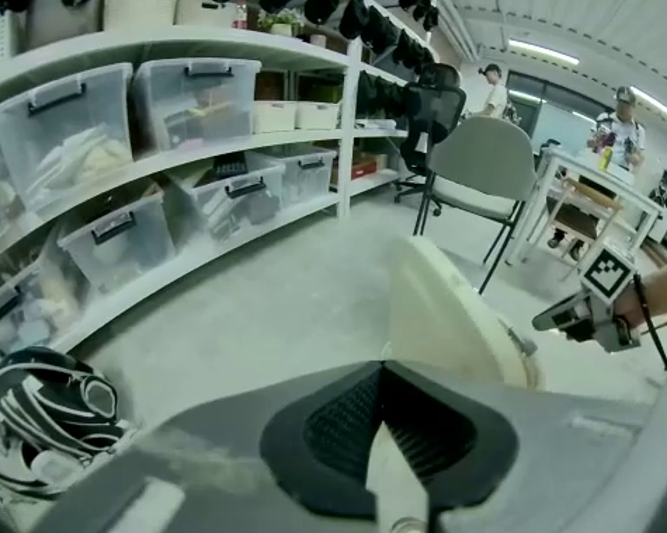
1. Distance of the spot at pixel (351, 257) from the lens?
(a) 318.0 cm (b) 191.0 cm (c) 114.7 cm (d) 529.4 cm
c
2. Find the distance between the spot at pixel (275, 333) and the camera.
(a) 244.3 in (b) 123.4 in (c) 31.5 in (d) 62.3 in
c
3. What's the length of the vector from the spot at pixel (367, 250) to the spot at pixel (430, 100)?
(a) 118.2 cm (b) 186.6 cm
a
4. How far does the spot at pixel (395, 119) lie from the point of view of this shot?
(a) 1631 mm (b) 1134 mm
a
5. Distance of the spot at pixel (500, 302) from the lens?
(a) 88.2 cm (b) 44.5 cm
a
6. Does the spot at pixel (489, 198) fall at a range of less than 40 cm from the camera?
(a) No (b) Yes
a
